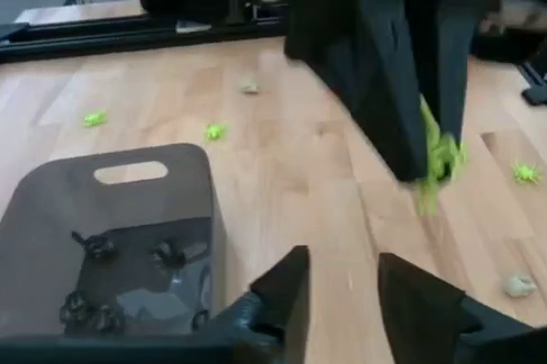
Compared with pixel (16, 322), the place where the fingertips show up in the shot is higher.
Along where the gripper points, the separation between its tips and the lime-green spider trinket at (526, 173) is 24 cm.
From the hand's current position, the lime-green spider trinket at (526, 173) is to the right.
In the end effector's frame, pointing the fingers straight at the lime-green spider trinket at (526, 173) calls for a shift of 20 cm to the right and 3 cm down.
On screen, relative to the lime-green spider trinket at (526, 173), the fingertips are lower.
